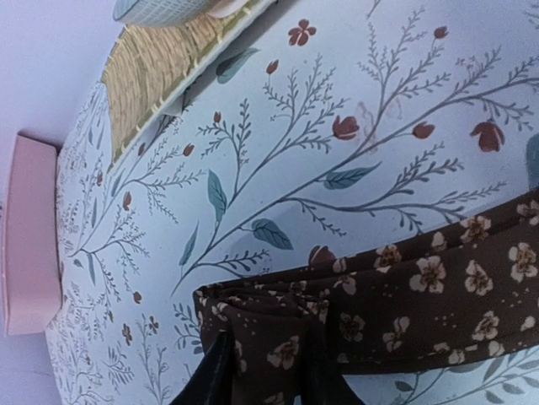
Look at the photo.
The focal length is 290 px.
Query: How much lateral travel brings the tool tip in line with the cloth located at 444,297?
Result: 5.4 centimetres right, more or less.
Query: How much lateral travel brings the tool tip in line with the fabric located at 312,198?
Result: 1.8 centimetres right, more or less.
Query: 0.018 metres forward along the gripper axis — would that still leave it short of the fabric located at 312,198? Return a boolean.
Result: True
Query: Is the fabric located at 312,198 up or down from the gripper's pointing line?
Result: It's up in the gripper's frame.
